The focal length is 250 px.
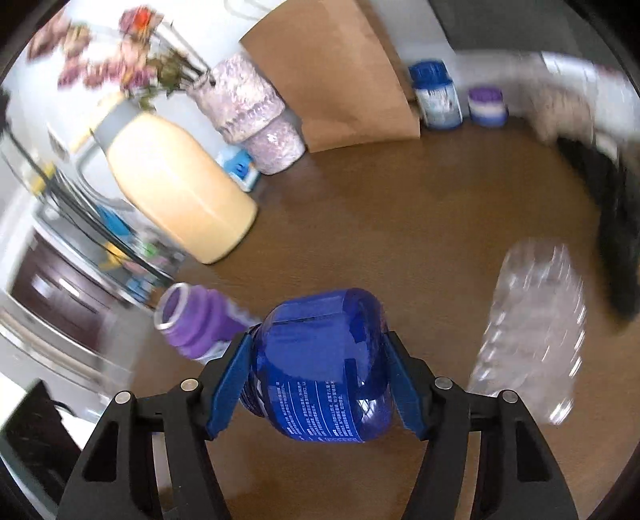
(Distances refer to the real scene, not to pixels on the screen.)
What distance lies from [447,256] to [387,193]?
110 millimetres

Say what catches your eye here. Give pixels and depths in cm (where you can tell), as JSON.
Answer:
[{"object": "blue cup", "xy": [324, 368], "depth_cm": 9.1}, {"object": "clear plastic bottle", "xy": [532, 344]}]

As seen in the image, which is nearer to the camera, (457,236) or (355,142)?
(457,236)

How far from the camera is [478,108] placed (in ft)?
0.742

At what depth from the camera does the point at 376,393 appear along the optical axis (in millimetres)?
90

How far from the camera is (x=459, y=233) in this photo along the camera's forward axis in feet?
0.616

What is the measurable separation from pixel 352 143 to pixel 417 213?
0.198 m

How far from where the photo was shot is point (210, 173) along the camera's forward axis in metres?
0.301

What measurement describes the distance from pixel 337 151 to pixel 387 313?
298mm

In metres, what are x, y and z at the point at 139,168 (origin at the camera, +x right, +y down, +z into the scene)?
(-0.228, -0.133, 0.234)

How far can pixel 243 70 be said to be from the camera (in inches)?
10.97

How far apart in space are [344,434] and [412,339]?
3.81 inches

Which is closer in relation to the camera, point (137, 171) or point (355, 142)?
point (137, 171)

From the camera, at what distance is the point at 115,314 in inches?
81.32

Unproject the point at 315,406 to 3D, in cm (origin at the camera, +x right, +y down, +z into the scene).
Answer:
(-0.1, 5.3, 8.8)

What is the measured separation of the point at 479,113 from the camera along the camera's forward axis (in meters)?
0.229

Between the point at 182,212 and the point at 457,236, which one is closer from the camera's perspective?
the point at 457,236

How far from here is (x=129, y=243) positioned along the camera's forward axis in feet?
4.970
